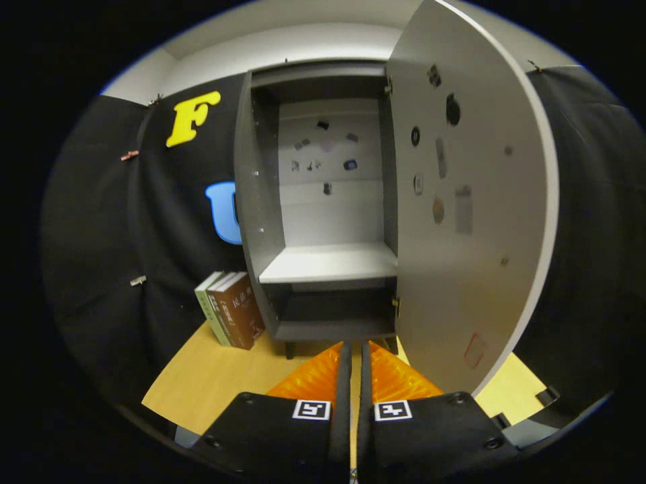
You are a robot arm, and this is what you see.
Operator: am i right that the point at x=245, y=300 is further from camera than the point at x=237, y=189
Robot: Yes.
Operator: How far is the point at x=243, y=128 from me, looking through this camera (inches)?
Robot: 16.4 in.
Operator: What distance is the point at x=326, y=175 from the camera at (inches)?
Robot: 27.8 in.
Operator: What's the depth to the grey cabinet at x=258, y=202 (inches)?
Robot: 21.2 in.
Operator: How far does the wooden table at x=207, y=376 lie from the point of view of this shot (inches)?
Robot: 19.1 in.
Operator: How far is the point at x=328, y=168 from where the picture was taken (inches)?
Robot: 27.5 in.
